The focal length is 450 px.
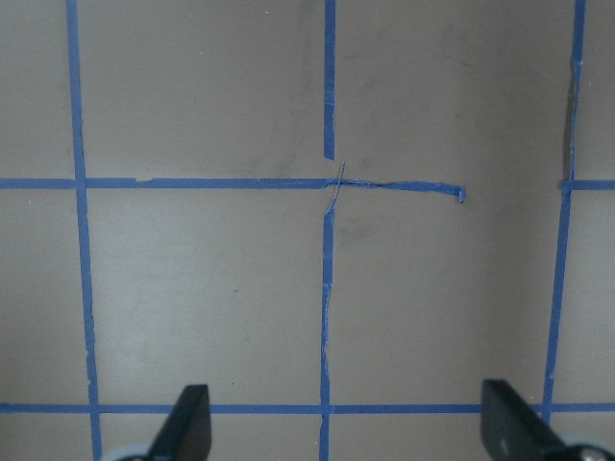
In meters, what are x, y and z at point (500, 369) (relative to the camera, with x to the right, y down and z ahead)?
(0.203, 0.145, 0.471)

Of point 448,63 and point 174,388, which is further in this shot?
point 174,388

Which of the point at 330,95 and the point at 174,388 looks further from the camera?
the point at 174,388

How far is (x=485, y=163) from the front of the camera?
1.442 feet

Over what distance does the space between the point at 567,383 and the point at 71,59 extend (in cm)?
60.1

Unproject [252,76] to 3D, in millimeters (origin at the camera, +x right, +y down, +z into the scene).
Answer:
(-54, -149, 425)

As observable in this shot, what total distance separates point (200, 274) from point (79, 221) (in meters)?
0.13

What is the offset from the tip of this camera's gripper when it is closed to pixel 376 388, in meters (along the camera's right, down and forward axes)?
(0.059, 0.108, 0.312)

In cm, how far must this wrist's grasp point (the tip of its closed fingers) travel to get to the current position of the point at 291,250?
29.4

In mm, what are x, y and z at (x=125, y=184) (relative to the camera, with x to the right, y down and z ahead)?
(-181, -47, 440)

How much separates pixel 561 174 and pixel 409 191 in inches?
5.97

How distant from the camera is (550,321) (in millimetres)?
464

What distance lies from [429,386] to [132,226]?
1.147 feet

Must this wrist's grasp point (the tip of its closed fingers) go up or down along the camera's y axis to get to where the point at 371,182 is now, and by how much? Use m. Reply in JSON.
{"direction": "up", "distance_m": 0.106}

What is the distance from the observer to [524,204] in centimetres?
44.6

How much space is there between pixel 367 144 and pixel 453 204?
0.10 m

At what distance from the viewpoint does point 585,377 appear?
47.4 centimetres

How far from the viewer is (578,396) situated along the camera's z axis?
1.564 ft

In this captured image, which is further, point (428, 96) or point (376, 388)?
point (376, 388)

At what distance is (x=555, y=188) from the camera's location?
0.44m

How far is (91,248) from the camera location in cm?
44.8

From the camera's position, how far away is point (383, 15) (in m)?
0.42

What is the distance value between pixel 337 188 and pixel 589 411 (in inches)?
14.35

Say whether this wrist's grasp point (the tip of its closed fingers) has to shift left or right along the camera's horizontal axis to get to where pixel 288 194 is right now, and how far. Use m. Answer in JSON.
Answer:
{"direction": "left", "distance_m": 0.032}

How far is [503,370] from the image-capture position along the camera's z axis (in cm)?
47.1
